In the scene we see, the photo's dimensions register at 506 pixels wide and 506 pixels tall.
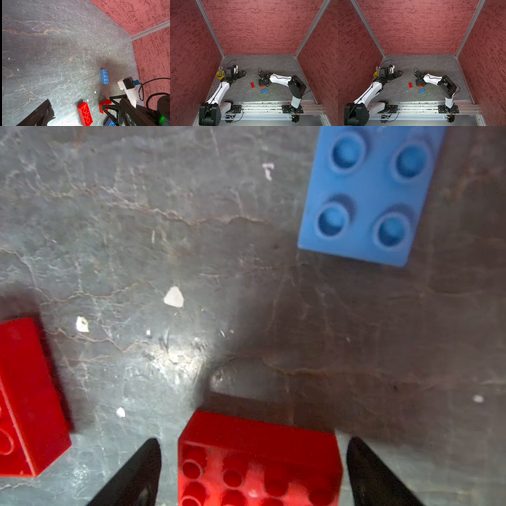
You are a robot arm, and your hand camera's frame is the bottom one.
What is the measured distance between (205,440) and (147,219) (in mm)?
85

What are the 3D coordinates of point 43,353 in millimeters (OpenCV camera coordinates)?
(-103, 17, 122)

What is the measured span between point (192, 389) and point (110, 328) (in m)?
0.046

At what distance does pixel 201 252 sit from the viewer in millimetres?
99

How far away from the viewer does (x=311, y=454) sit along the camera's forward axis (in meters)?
0.096

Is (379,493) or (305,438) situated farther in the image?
(305,438)

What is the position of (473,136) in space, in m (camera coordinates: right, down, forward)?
(0.069, -0.053, 0.077)

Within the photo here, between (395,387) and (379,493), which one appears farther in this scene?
(395,387)

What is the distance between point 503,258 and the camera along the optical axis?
0.083 m

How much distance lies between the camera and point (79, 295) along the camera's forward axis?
11.2 cm

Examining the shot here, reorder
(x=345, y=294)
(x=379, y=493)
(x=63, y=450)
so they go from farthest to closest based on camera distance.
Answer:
(x=63, y=450) → (x=345, y=294) → (x=379, y=493)

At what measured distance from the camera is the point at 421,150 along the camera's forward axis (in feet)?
0.203

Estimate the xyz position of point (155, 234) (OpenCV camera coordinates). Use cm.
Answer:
(-3.9, -3.1, 10.0)

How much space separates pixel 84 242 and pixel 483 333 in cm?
16.1

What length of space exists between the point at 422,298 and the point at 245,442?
8.4 centimetres

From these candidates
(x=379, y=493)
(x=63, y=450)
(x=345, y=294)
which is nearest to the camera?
(x=379, y=493)

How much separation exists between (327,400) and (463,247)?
0.234ft

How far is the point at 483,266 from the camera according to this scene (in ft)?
0.278

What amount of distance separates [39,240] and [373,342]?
147mm

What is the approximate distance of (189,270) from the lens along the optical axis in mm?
101

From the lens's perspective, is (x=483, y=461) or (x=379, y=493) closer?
(x=379, y=493)

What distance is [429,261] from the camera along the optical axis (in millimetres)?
87

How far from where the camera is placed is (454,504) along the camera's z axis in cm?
10.7
